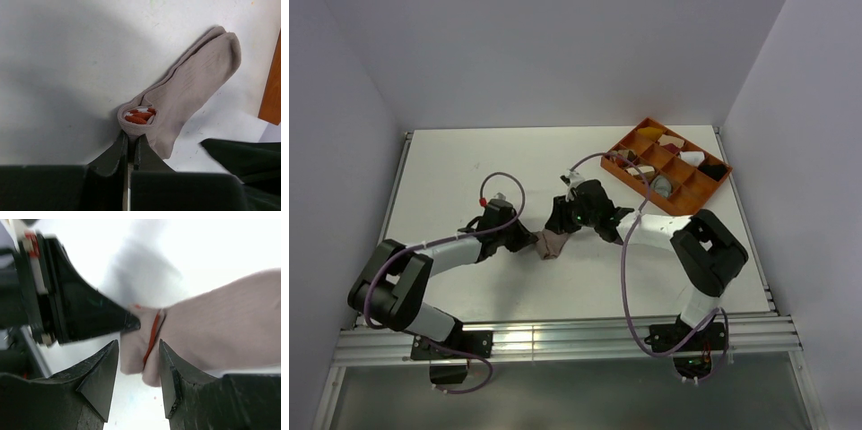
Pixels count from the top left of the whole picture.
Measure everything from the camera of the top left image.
Looking at this frame, how far are the fingertips from the pinkish-tan sock at (189,92) in mm?
Distance from the claw tips to the pinkish-tan sock at (189,92) is estimated at 94 mm.
